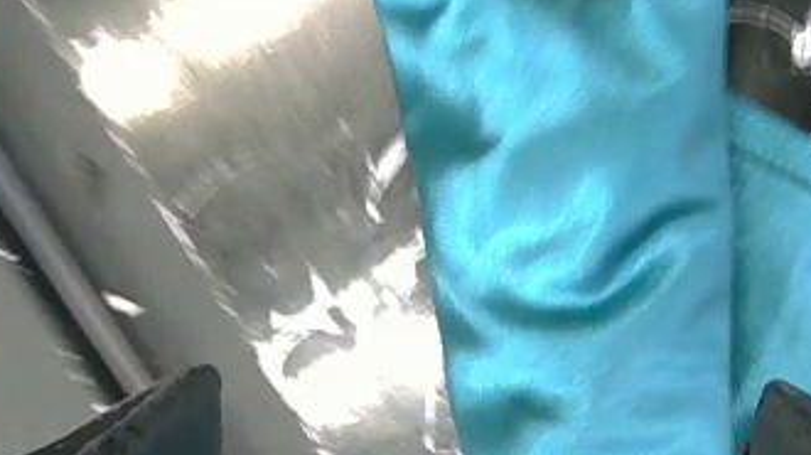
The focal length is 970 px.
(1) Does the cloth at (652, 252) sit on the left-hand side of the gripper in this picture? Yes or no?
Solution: No.
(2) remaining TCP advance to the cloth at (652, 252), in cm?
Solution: 4.2 centimeters or so.
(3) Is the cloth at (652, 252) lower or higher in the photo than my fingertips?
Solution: The cloth at (652, 252) is higher in the photo.
